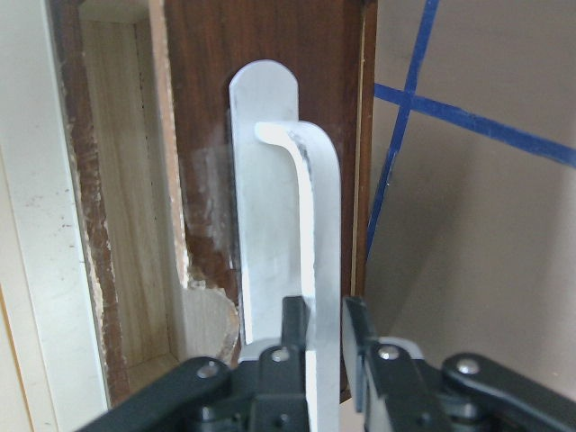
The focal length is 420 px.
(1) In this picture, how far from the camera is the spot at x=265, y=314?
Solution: approximately 166 millimeters
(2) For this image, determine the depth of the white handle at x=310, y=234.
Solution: approximately 140 millimeters
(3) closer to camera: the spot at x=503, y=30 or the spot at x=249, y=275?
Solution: the spot at x=249, y=275
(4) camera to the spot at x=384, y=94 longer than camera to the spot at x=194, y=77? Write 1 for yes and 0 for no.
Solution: 1
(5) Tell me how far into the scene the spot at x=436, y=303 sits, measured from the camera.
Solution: approximately 299 millimeters
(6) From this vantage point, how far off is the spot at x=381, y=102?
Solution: approximately 304 millimeters
